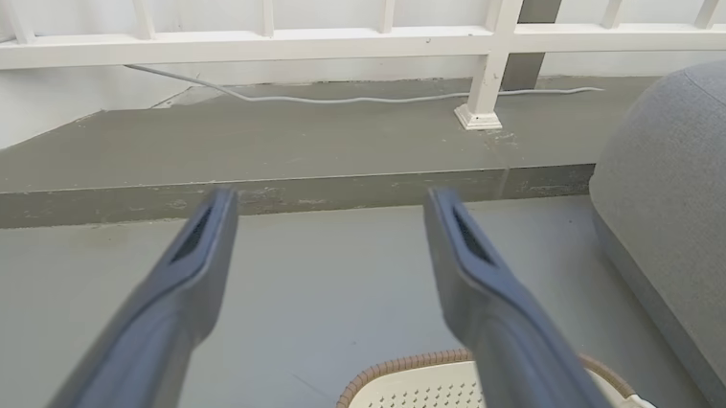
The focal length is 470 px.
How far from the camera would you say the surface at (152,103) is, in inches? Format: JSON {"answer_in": 35.5}
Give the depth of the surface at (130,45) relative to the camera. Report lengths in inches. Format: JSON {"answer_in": 26.6}
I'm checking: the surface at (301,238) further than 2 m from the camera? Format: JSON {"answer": false}
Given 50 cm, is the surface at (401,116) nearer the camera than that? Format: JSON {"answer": false}
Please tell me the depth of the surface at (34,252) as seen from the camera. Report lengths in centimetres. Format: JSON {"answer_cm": 68.1}
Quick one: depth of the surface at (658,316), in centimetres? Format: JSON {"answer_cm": 61.6}
